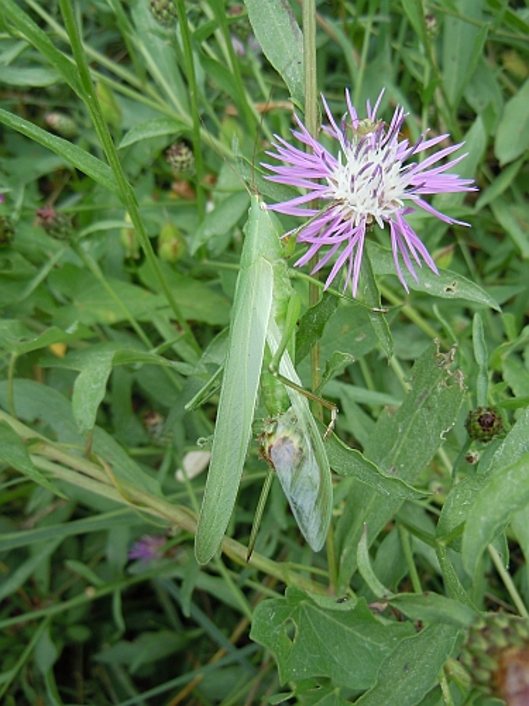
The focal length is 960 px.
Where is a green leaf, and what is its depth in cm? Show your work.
Position in the image: (401, 449)
Opposite edges: (342, 585), (449, 356)
Size in pixels = √((449 - 342)² + (585 - 356)²) = 253 px
Actual size ≈ 5.0 cm
Depth = focal length · actual size / size in pixels = 960 · 5.0 / 253 = 19.0 cm
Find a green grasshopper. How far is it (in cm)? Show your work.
Position in the image: (280, 396)
Opposite edges: (257, 195), (313, 548)
Size in pixels = √((313 - 257)² + (548 - 195)²) = 357 px
Actual size ≈ 6.5 cm
Depth = focal length · actual size / size in pixels = 960 · 6.5 / 357 = 17.5 cm
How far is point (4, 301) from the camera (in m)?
0.233
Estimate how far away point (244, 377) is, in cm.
17.4
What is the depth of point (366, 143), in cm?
17.9
